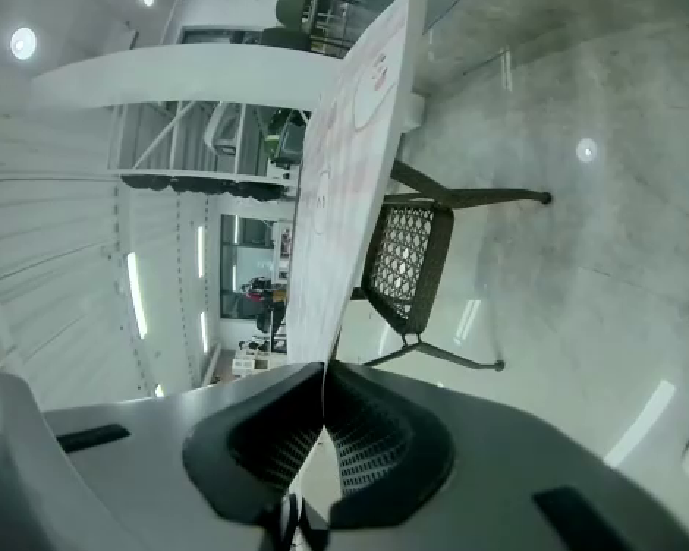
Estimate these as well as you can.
depth to the point at (x=148, y=157) ... 87.4 centimeters
measured depth of the point at (x=290, y=163) ... 118.4 centimeters
the point at (x=200, y=93)/the point at (x=216, y=123) farther from lens ... The point at (x=216, y=123)
distance camera to the point at (x=277, y=115) ... 103.4 centimeters
depth of the point at (x=219, y=135) ... 97.4 centimeters
sensor-to-point at (x=295, y=116) distance ... 101.0 centimeters
